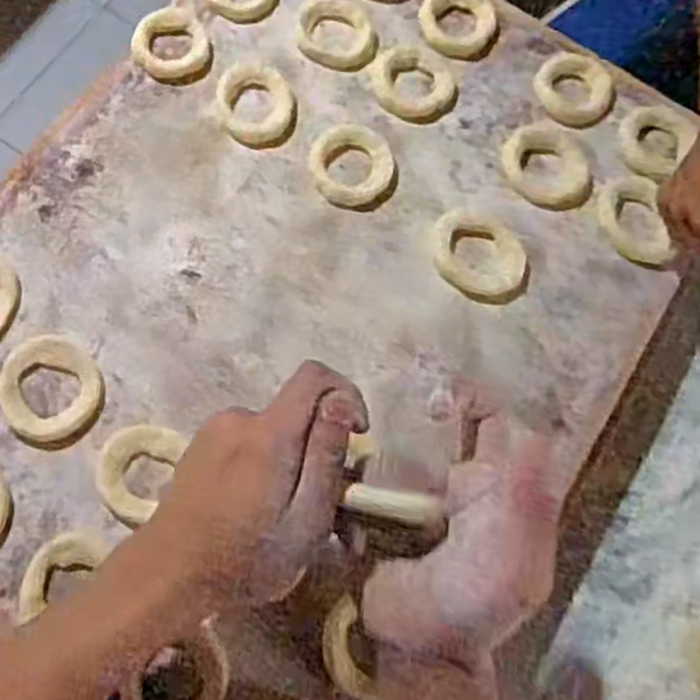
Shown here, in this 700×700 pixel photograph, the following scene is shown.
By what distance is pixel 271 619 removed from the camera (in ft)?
1.680

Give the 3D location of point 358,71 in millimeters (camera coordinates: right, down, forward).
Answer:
(6, -218, 624)

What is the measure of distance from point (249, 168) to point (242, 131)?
0.098ft

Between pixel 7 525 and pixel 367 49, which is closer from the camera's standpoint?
pixel 7 525

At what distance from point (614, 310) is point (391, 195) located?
0.170 meters

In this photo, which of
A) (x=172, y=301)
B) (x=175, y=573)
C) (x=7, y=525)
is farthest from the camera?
(x=172, y=301)

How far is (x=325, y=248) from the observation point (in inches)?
23.08

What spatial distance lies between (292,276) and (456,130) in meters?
0.179

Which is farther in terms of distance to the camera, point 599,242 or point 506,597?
point 599,242

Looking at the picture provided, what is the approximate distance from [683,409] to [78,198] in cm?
47.0

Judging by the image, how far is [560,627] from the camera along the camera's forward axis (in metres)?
0.627

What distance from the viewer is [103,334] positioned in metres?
0.527

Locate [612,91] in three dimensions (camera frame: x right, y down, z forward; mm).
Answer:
(197, -206, 673)

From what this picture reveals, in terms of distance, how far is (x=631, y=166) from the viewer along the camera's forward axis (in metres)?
0.655

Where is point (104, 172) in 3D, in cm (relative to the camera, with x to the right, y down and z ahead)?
(-17.7, -12.8, 55.6)

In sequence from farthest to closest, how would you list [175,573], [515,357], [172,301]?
[515,357]
[172,301]
[175,573]

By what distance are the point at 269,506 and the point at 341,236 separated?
24.8 cm

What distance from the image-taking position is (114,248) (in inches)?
21.47

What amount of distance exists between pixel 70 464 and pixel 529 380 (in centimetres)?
30.9

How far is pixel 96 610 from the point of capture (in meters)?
0.412

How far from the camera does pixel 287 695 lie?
507mm

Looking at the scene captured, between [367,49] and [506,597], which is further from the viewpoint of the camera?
[367,49]

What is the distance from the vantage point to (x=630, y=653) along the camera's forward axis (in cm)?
63.0
